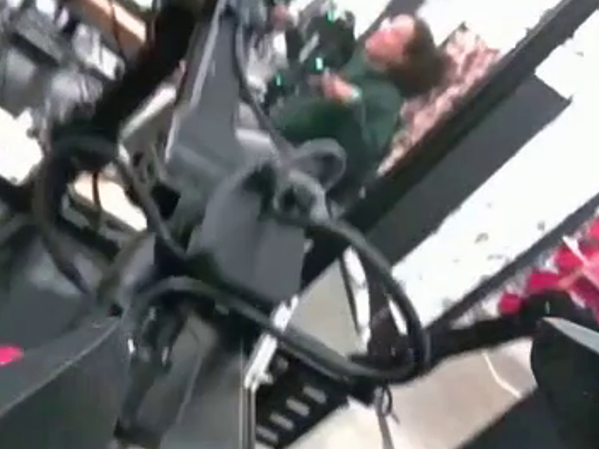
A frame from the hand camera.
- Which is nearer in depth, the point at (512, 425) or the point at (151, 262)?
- I'd say the point at (151, 262).
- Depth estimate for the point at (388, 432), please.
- 2.62 meters from the camera.
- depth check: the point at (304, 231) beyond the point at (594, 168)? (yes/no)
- No.
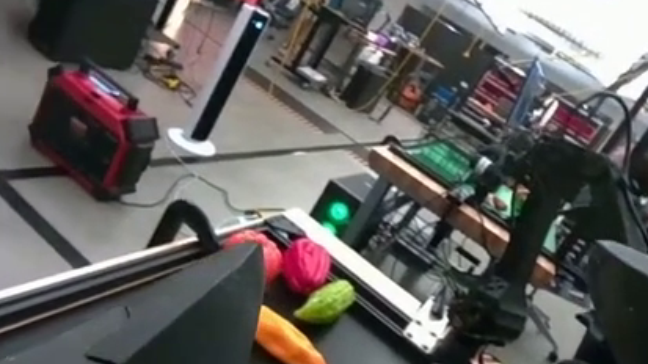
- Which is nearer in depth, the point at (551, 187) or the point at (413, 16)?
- I'd say the point at (551, 187).
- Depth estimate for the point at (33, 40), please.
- 3.29 meters from the camera.
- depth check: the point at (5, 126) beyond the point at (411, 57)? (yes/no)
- No.
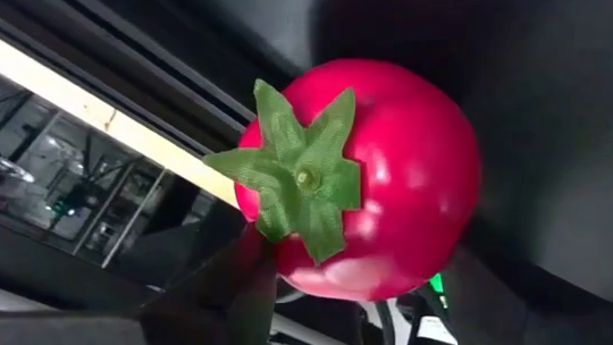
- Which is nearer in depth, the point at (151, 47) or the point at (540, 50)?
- I'd say the point at (540, 50).
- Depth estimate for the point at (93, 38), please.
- 0.14 meters from the camera.
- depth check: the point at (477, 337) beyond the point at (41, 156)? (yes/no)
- No.
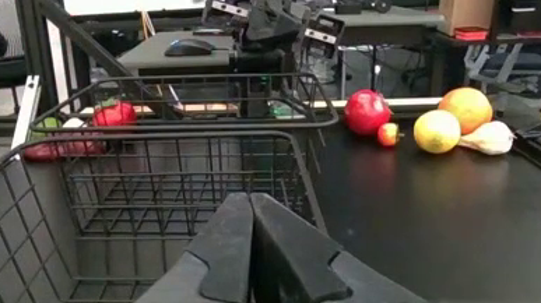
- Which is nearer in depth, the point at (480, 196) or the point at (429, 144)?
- I'd say the point at (480, 196).
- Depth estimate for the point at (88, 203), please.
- 0.53 meters from the camera.
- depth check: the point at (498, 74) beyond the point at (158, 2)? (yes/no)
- No.
